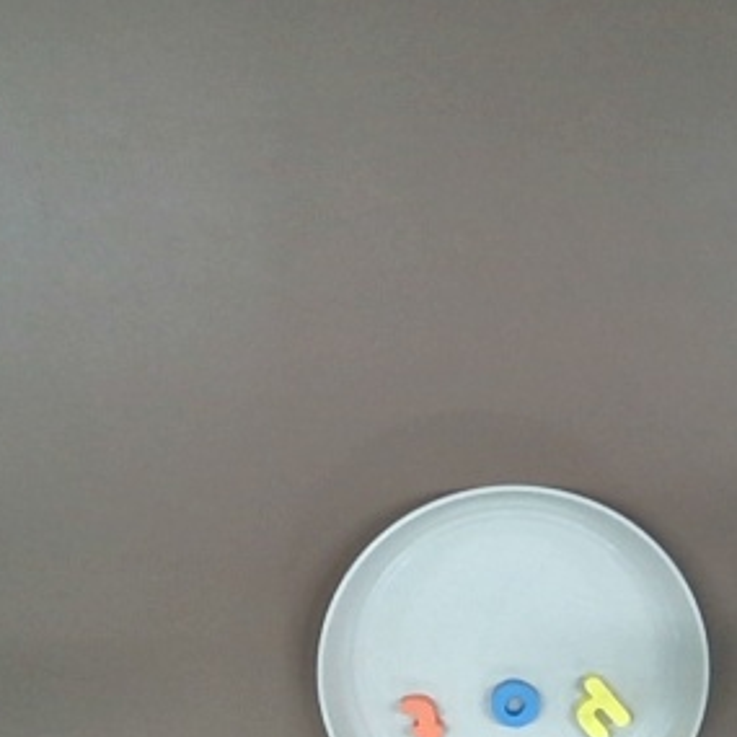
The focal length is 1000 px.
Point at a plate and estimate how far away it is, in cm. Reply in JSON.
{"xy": [515, 668], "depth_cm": 52.7}
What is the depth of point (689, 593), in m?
0.50
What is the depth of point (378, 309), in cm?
49.8
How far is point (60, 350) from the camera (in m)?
0.51
